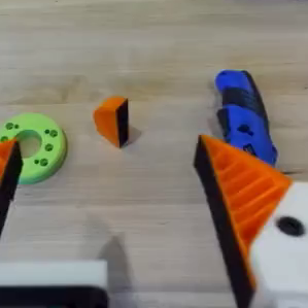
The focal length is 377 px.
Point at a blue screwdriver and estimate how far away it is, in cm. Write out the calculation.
Position in the image: (243, 125)
Opposite edges: (220, 125), (265, 113)
Apparent size = sqrt((265 - 220)**2 + (125 - 113)**2) = 47 px
True size ~ 5.2 cm
Distance from the camera = focal length * true size / apparent size = 377 * 5.2 / 47 = 41.7 cm
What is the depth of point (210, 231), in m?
0.402
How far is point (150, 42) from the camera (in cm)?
53.9
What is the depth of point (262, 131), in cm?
41.4
